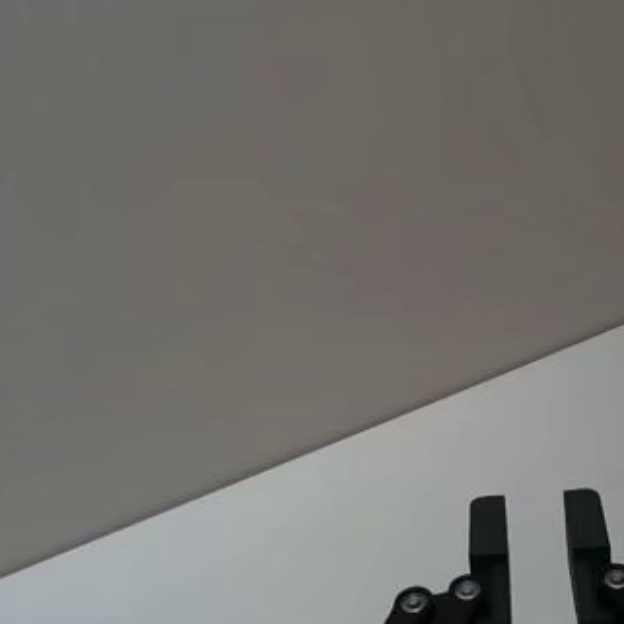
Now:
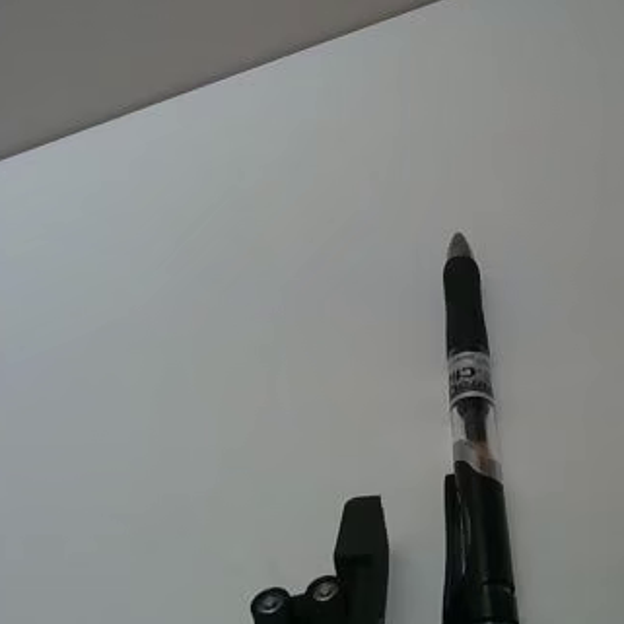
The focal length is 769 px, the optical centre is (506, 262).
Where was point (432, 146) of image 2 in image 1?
[608, 514]
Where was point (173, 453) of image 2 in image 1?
out of view
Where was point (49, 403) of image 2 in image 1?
out of view
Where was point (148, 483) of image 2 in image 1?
out of view
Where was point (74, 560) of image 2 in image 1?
out of view
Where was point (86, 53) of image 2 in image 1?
[313, 405]
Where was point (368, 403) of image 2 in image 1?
out of view
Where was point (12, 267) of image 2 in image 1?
out of view
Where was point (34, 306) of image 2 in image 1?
out of view
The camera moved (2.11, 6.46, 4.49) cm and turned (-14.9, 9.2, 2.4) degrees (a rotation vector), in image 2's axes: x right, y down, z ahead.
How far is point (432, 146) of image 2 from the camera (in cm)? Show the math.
Match in image 1: (608, 514)
Lens distortion: small
Without the rotation = (608, 514) rotated by (14.9, -9.2, -2.4) degrees = (487, 302)
Parallax in y = 302 - 146 = 156 px
Pixels from centre = 302 - 262 = 40 px
Depth = (focal length * move down - pixels from centre * move ahead) / parallax = (769 * 6.46 - 40 * 4.49) / 156 = (4967.74 - 179.6) / 156 = 4788.14 / 156 = 30.7 cm
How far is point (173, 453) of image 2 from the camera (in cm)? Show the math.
Match in image 1: out of view, so can't triangulate
Estimated depth ~ 20.1 cm
